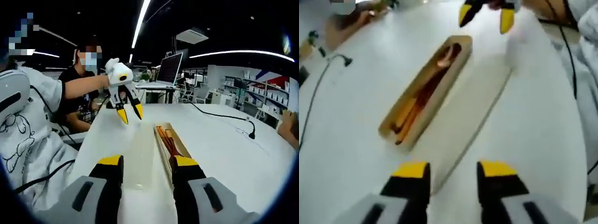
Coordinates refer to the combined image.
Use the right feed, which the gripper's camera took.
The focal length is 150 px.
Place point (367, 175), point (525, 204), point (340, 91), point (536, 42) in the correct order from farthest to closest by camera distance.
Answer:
point (340, 91) → point (536, 42) → point (367, 175) → point (525, 204)

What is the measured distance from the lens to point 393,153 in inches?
7.06

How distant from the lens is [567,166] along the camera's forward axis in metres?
0.115

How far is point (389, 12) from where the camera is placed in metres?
0.783

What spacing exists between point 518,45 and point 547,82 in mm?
112

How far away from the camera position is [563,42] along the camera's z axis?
0.829 feet

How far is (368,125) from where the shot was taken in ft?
0.713

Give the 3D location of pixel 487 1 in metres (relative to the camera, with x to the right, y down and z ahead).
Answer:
(0.077, -0.222, 0.226)

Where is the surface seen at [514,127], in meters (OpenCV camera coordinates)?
(0.079, 0.020, 0.162)

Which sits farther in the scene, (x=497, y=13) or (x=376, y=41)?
(x=376, y=41)

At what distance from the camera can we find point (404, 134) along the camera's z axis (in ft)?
0.593

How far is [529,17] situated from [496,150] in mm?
419

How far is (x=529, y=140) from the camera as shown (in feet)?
0.485

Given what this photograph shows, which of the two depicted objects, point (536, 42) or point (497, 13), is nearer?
point (536, 42)

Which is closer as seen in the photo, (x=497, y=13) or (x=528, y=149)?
(x=528, y=149)

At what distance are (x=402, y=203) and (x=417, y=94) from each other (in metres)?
0.167

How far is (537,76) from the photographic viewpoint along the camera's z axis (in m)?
0.194

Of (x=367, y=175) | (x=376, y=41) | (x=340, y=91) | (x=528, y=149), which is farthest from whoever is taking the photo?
(x=376, y=41)

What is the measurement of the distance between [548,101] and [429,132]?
16.9cm

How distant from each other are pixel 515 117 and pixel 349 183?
25.4cm

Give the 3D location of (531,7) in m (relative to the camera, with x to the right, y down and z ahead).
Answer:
(0.220, -0.274, 0.266)

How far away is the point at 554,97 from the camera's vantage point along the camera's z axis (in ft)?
0.548

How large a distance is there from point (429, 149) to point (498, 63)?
0.587ft
